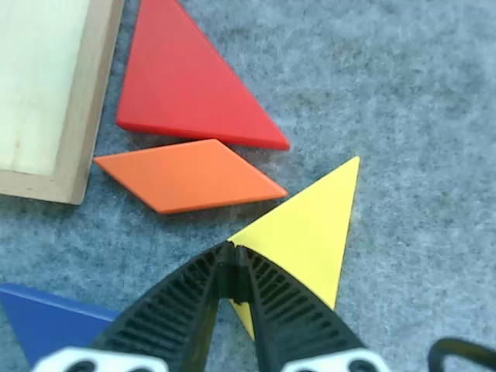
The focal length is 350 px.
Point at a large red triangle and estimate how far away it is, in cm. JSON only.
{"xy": [187, 86], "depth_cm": 13.4}
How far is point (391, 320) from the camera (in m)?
0.131
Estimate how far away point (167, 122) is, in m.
0.133
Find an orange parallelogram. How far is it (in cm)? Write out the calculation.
Position in the image: (190, 174)
Endpoints: (185, 143), (195, 210)
Size in pixels = sqrt((195 - 185)**2 + (210 - 143)**2) = 68 px
Physical size ~ 2.6 cm
Distance from the camera = focal length * physical size / size in pixels = 350 * 2.6 / 68 = 13.4 cm
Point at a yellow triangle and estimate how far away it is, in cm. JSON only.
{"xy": [310, 225], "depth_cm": 12.7}
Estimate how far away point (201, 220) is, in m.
0.137
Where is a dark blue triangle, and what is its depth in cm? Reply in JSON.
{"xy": [46, 321], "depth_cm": 12.5}
